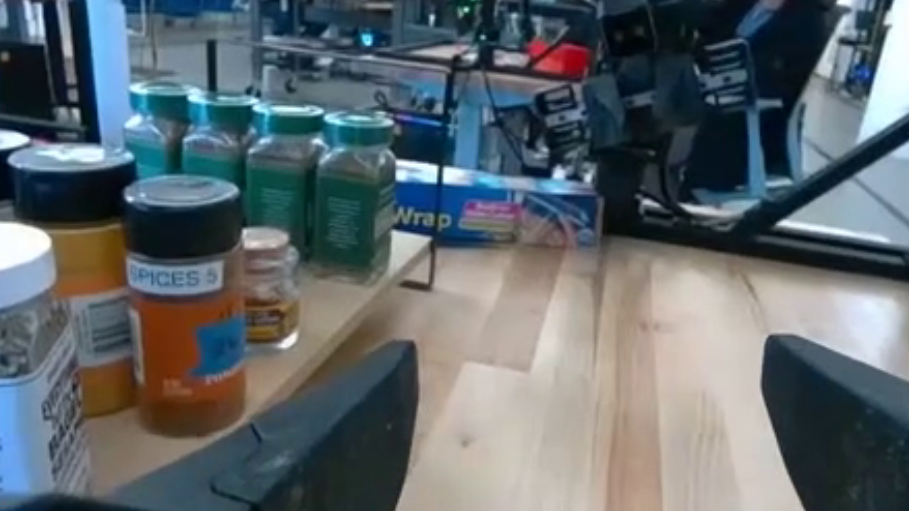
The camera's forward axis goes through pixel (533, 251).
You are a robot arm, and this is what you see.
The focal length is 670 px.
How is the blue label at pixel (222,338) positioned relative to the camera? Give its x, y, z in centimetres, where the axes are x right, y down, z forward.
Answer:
-13.1, 3.7, 28.2
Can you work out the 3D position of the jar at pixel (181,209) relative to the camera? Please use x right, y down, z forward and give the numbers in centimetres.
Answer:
-13.4, -1.6, 25.5
